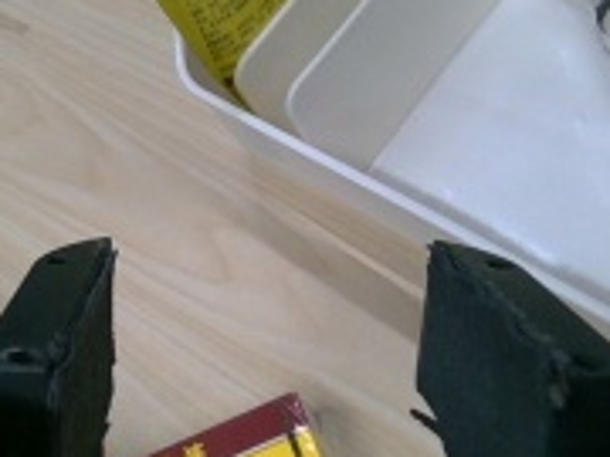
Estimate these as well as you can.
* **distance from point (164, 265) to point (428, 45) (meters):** 0.12
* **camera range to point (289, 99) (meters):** 0.21
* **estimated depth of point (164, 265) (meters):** 0.28
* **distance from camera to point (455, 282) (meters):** 0.09
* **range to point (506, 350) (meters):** 0.08
